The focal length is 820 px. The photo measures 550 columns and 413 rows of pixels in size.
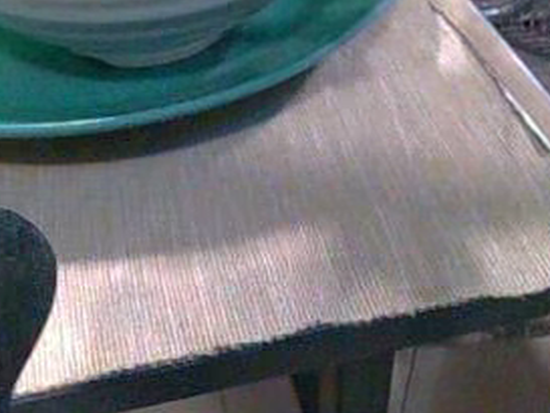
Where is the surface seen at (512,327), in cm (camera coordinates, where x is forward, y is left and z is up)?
(20.1, -5.7, -2.9)

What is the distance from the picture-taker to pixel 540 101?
24.6 cm

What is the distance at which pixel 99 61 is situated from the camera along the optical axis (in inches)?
10.16

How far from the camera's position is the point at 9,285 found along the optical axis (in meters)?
0.086

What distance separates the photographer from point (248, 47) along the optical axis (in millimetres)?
247

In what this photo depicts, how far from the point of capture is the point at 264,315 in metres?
0.193

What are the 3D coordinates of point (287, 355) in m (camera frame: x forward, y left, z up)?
(0.192, -0.003, -0.035)

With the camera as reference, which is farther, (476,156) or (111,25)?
(476,156)

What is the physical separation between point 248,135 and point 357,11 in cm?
4.8

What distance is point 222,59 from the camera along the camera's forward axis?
0.247m

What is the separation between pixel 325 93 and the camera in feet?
0.812

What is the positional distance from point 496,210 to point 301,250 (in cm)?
5.3

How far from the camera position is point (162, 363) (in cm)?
18.5

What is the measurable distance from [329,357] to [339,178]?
52mm

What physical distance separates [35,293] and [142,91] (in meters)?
0.157

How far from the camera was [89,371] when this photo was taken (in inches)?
7.20

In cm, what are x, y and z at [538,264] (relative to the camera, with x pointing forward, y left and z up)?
(20.3, -6.4, -1.4)

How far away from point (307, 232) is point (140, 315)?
48 millimetres

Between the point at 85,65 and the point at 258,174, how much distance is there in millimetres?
75
